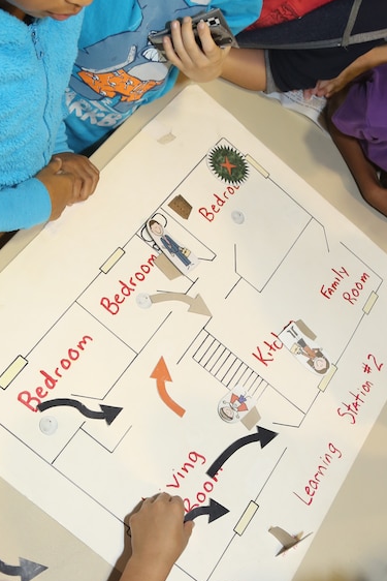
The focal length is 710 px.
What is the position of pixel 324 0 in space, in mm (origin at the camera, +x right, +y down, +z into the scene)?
(193, -425, 1084)

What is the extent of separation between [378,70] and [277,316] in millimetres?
485

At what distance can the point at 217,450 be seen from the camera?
2.70 ft

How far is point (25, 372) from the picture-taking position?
74cm

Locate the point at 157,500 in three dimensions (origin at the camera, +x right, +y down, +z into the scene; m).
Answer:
(-0.04, 0.23, 0.74)

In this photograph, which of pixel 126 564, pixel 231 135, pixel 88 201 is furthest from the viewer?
pixel 231 135

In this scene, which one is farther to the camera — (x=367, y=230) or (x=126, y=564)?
(x=367, y=230)

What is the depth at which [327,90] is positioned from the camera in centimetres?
119

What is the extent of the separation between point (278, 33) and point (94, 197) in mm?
441

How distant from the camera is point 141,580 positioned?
0.70 meters

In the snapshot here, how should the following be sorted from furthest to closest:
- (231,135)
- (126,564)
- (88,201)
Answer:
(231,135) > (88,201) > (126,564)

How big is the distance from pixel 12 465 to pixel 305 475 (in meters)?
0.37

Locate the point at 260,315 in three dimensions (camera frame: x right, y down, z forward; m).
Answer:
(0.09, 0.03, 0.94)

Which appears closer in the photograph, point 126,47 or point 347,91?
point 126,47

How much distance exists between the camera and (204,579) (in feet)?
2.50

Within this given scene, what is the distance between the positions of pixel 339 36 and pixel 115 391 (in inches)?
26.1

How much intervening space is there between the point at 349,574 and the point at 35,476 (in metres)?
0.42

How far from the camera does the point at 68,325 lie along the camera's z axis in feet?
2.58

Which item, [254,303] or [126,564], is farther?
[254,303]

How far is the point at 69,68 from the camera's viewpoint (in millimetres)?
826

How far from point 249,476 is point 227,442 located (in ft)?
0.15

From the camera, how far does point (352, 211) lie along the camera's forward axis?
1.13 meters

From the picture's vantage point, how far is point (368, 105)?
1138 mm
